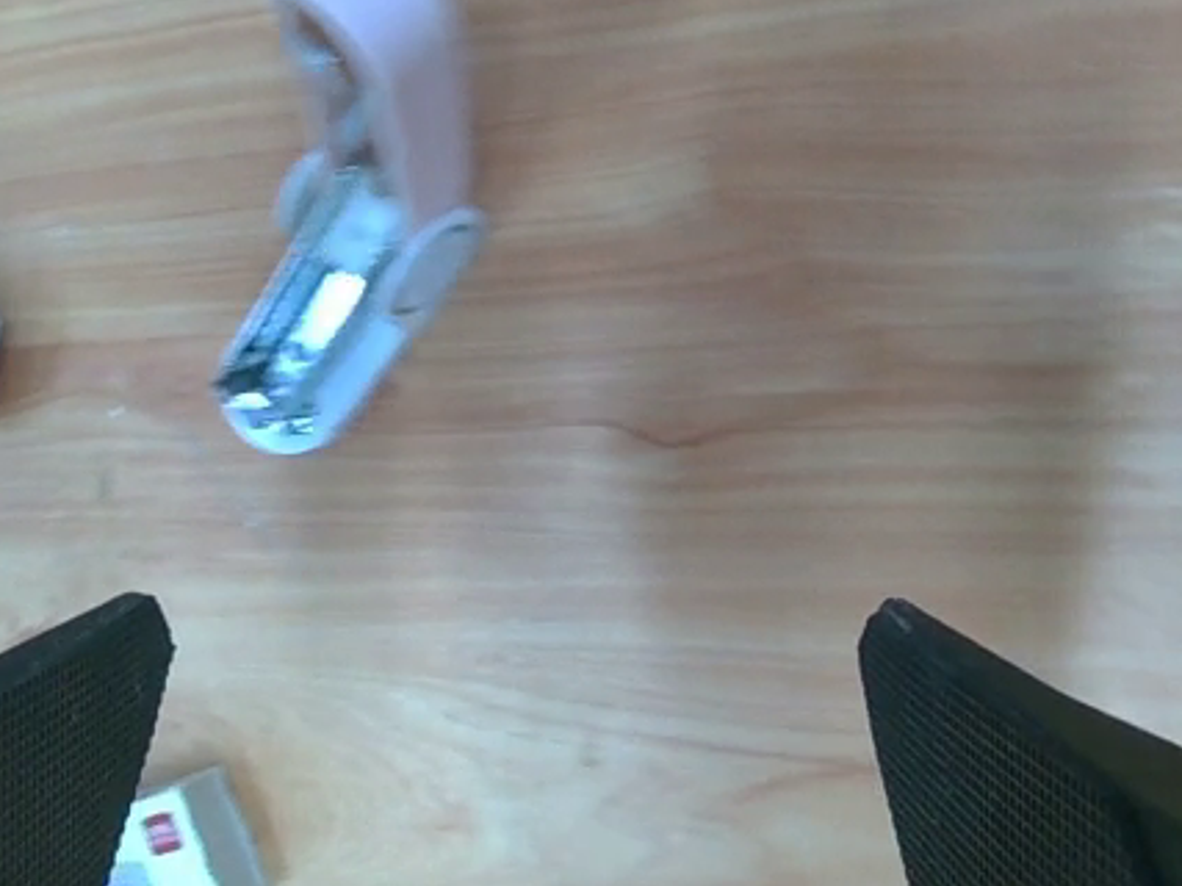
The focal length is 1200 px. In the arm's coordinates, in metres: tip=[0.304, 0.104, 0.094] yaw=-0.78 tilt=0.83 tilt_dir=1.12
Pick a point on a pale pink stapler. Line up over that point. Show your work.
Pale pink stapler: pixel (375, 214)
Where the gripper would land: (665, 531)
Offset right in the picture ≈ -0.048 m
Offset up in the picture ≈ 0.057 m
Picture right, in the arm's axes = (cos(yaw), sin(yaw)) = (cos(-0.78), sin(-0.78)) = (0.711, -0.703)
Picture up, in the arm's axes = (-sin(yaw), cos(yaw)) = (0.703, 0.711)
Move = offset right × picture right + offset up × picture up = -0.048 × (0.711, -0.703) + 0.057 × (0.703, 0.711) = (0.006, 0.074) m
Goal = tip + move = (0.304, 0.104) + (0.006, 0.074) = (0.310, 0.178) m
Length of the move = √(0.006² + 0.074²) = 0.074 m
Lined up to begin with (within 0.02 m)? 0.074 ≥ 0.02, so no
